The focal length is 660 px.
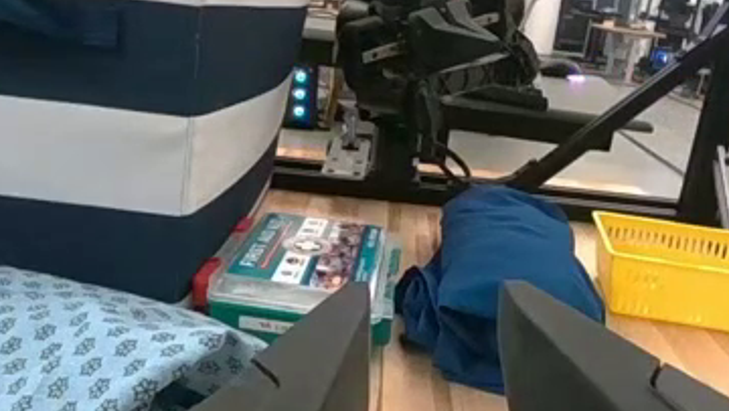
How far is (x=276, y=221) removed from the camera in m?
0.54

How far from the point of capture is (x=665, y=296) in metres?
0.52

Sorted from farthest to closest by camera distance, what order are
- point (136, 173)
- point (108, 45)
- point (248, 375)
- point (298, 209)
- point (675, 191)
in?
point (675, 191) → point (298, 209) → point (136, 173) → point (108, 45) → point (248, 375)

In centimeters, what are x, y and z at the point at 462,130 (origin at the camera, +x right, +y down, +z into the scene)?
(17.5, -13.4, 116.4)

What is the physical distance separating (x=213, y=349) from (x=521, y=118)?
92.0 centimetres

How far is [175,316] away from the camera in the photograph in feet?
1.10

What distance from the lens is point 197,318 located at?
0.33 metres

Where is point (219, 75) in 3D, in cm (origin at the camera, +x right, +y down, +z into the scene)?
(-8.8, -7.9, 39.8)

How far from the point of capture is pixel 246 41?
41.7 centimetres

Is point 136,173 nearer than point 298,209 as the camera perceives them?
Yes

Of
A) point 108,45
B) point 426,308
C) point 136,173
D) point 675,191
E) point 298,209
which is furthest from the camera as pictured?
point 675,191

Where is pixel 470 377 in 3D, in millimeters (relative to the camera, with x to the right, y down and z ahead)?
(69, 111, 425)

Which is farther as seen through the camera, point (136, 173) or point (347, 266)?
point (347, 266)

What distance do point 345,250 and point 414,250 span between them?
6.06 inches

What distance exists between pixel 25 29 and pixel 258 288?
206 millimetres

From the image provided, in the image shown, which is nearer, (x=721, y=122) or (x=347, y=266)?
(x=347, y=266)

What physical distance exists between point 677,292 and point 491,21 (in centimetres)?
30.9

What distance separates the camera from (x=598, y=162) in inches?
44.63

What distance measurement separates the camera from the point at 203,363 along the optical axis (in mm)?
283

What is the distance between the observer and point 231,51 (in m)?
0.40

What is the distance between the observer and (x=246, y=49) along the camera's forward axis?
0.42 meters

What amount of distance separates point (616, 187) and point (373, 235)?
494mm

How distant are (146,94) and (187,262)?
0.381 ft
